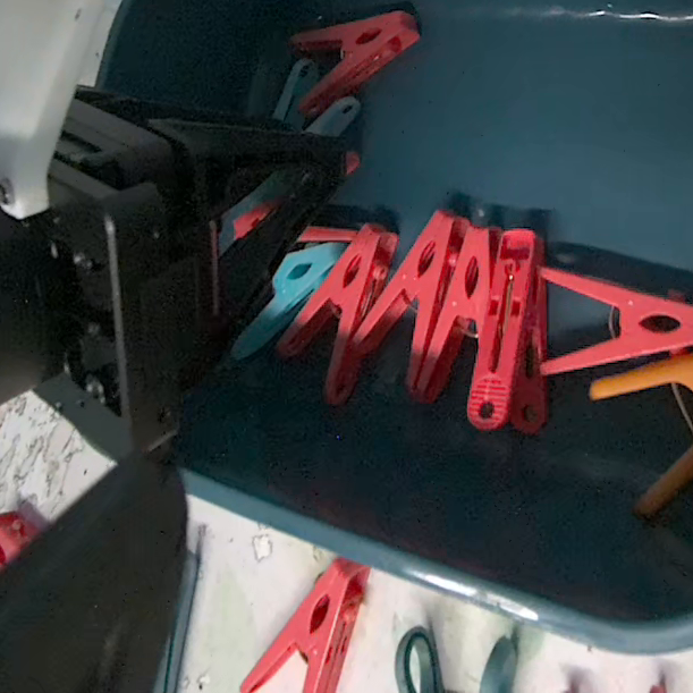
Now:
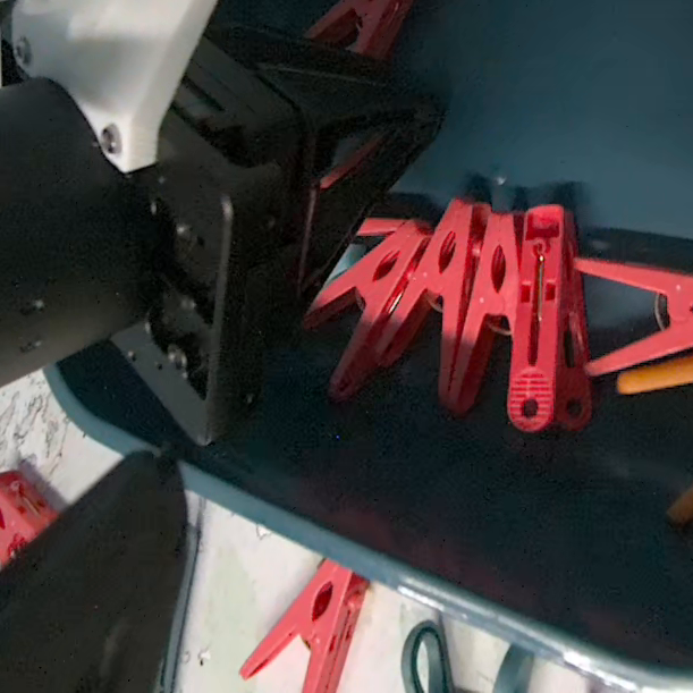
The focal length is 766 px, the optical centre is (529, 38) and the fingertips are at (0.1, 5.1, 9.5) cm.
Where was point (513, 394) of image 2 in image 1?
[473, 396]
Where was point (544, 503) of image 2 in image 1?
[523, 500]
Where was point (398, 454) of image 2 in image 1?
[385, 457]
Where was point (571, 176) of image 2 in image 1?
[544, 203]
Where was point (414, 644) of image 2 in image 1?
[406, 650]
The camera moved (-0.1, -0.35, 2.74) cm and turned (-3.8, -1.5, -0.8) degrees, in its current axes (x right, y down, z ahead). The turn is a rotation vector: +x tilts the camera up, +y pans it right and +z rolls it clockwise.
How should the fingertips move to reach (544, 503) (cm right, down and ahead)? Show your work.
In image 1: (523, 500)
Lens distortion: small
Without the rotation = (523, 500) rotated by (3.8, 1.5, 0.8) degrees = (537, 433)
Parallax in y = 433 − 503 = -70 px
Pixels from centre = 433 − 38 = 395 px
Depth = (focal length × move down − pixels from centre × move ahead) ÷ parallax = (766 × (-0.35) − 395 × 2.74) ÷ (-70) = (-268.1 − 1082.3) ÷ (-70) = -1350.4 ÷ (-70) = 19.3 cm
Right of the camera ≈ 0.4 cm
Down from the camera ≈ 10.9 cm
Offset = (right, down, depth) − fingertips = (0.4, 10.9, 19.3) − (0.1, 5.1, 9.5) = (0.3, 5.8, 9.8) cm
Between the fingers? no
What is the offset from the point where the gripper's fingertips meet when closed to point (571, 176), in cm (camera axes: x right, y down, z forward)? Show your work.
In image 1: (544, 203)
Lens distortion: small, but non-square pixels can throw off triangulation
Depth ≈ 23.2 cm
Right of the camera ≈ 1.3 cm
Down from the camera ≈ 3.9 cm
Offset = (right, down, depth) − fingertips = (1.3, 3.9, 23.2) − (0.1, 5.1, 9.5) = (1.2, -1.2, 13.7) cm
Between the fingers? no
